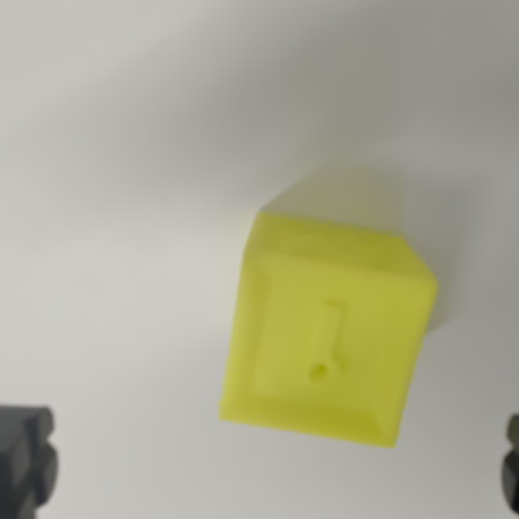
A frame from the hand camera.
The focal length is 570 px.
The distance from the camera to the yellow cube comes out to 15.8 cm.
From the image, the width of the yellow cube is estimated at 5.3 cm.
